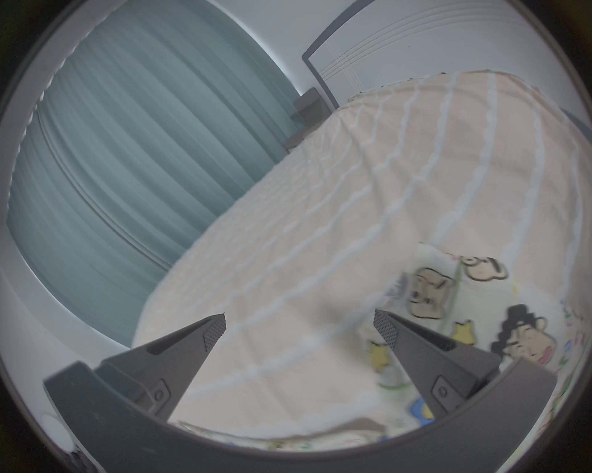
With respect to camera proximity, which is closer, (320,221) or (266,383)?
(266,383)

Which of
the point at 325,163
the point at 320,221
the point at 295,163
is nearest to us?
the point at 320,221

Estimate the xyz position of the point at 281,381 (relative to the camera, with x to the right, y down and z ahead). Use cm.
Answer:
(-1.5, 15.7, 13.7)

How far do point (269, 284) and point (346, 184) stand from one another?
0.24 m

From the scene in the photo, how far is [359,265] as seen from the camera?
7.12 inches

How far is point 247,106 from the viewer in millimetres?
942

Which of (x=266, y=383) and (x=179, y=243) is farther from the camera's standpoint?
(x=179, y=243)

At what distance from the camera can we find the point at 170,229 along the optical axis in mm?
1043

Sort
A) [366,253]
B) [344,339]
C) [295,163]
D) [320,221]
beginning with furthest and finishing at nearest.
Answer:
[295,163] → [320,221] → [366,253] → [344,339]

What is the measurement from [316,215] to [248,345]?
9.85 inches

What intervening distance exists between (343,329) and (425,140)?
0.30 m

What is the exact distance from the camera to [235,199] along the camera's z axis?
1166mm

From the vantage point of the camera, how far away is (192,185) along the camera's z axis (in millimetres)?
998

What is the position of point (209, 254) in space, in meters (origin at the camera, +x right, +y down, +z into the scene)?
(-0.330, 0.068, 0.569)

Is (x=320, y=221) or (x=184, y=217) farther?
(x=184, y=217)

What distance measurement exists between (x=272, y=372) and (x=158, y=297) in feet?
3.33

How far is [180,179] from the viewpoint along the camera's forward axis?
944 mm

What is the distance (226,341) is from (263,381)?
0.354 ft

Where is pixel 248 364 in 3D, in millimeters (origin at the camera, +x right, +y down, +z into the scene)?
(-63, 170, 173)

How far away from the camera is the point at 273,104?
1.02m

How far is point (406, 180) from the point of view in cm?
20.1

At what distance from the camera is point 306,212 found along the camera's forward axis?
33.6cm

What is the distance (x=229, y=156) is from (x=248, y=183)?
24.0cm
